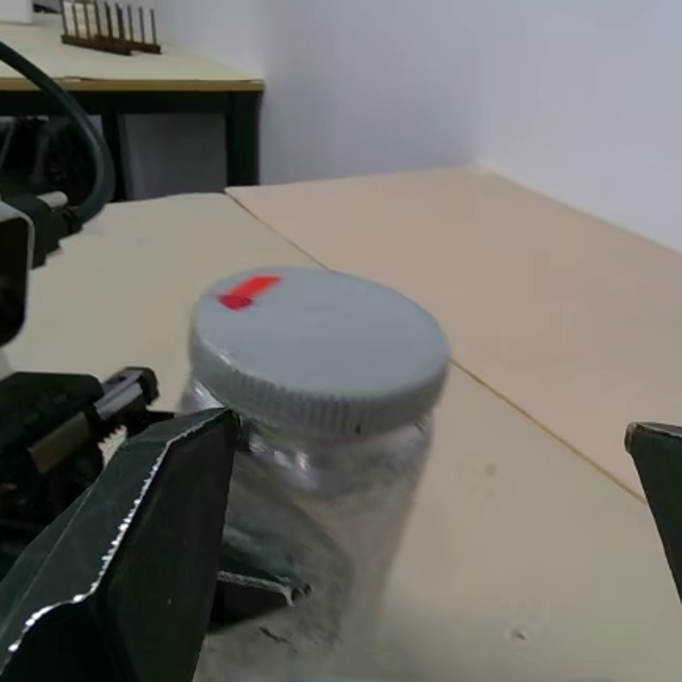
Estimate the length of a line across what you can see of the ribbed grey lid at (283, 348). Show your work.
True size ≈ 5.4 cm
Edge pixels: (190, 339), (446, 365)
Size in the image = √((446 - 190)² + (365 - 339)²) = 257 px
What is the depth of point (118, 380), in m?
0.173
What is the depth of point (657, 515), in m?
0.094
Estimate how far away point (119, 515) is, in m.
0.064
